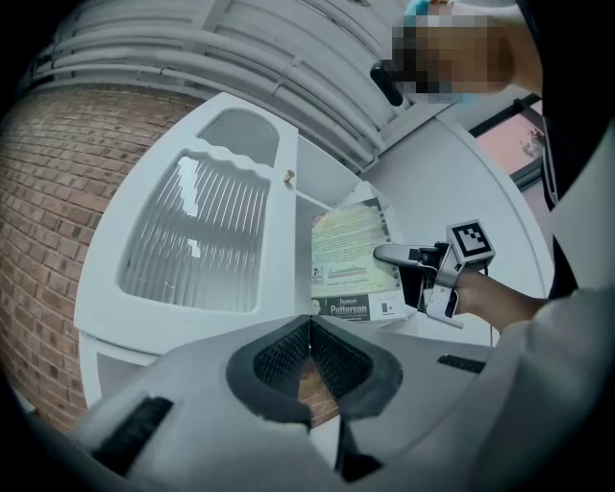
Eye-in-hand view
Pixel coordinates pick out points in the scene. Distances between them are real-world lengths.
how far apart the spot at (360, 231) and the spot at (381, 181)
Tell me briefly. About 131.8 centimeters apart.
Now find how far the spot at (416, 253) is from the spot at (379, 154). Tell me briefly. About 149.6 centimeters apart.
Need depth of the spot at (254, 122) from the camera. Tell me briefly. Somewhere near 33.6 centimeters.
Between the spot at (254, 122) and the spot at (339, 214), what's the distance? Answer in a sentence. My estimate is 37.0 centimeters.
